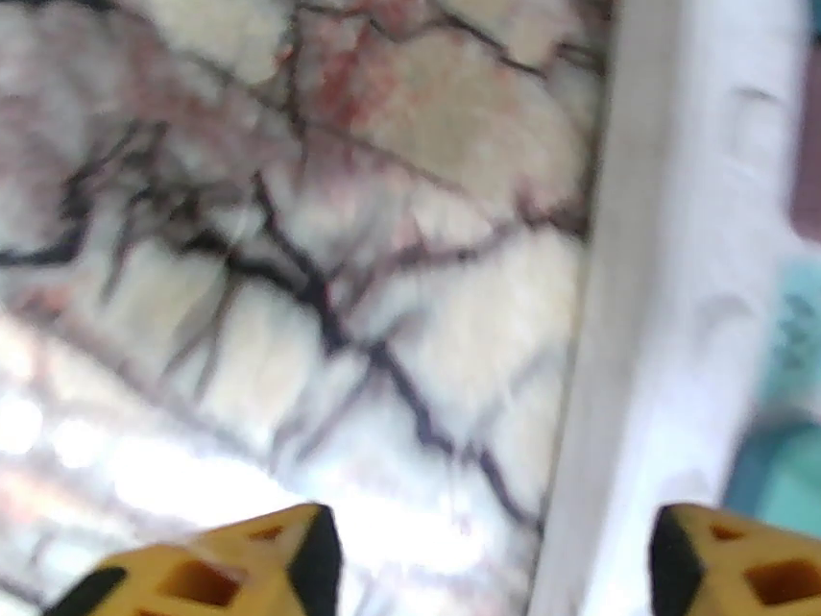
Input: is the white power strip located at 687,127 on the gripper's right side
Output: Yes
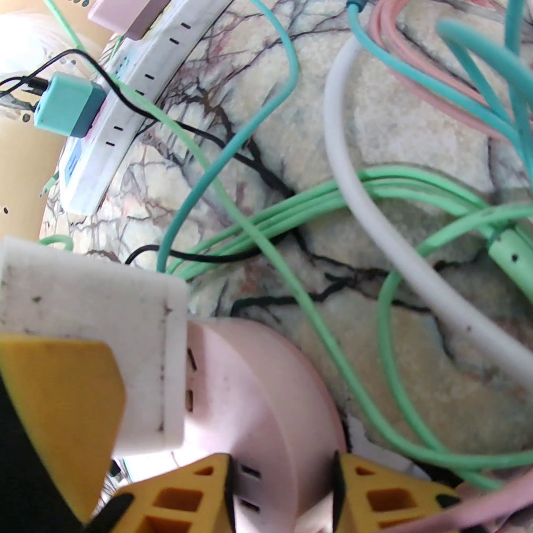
Input: is the power strip located at 166,47 on the gripper's right side
Output: No
